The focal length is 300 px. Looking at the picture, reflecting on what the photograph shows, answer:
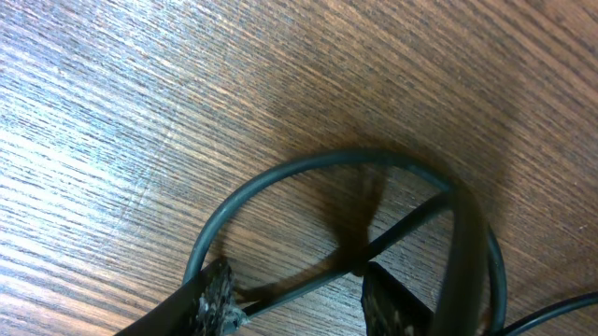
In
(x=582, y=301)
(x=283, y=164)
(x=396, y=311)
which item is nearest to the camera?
(x=396, y=311)

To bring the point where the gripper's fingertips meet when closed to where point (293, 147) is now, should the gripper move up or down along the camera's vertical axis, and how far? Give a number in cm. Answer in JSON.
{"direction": "up", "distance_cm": 4.0}

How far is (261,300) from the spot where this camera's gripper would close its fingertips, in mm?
18

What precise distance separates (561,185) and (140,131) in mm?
127

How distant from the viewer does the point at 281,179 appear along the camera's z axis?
0.286 feet

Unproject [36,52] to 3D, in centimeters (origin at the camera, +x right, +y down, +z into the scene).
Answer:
(-6.3, -2.8, 7.2)

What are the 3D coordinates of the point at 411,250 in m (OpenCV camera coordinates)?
(0.037, 0.027, 0.100)

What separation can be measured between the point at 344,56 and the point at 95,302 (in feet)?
0.358

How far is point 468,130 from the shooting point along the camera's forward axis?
0.086 m

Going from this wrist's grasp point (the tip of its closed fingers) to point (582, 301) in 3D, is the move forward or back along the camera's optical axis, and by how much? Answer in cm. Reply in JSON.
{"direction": "forward", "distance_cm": 1.8}

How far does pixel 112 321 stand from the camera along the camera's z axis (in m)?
0.102

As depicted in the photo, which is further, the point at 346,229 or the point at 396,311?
the point at 346,229

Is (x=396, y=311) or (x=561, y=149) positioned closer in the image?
(x=396, y=311)

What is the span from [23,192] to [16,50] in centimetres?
3.8

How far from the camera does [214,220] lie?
9.0cm

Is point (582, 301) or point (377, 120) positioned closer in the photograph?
point (377, 120)

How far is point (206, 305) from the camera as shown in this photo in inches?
2.87

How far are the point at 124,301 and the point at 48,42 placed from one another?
0.260 feet

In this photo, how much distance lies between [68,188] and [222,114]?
0.160ft

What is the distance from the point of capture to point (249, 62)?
76 mm

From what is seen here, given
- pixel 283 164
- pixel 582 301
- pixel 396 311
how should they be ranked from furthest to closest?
pixel 582 301 → pixel 283 164 → pixel 396 311

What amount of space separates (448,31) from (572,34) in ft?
0.111

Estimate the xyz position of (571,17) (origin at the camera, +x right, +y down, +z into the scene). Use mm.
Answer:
(70, -39, 78)

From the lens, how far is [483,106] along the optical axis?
8.4cm

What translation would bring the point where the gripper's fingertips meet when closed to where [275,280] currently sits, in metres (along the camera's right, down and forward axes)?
(-0.007, 0.003, 0.005)

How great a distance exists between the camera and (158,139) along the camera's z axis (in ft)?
0.266

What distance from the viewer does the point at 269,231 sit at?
0.307 feet
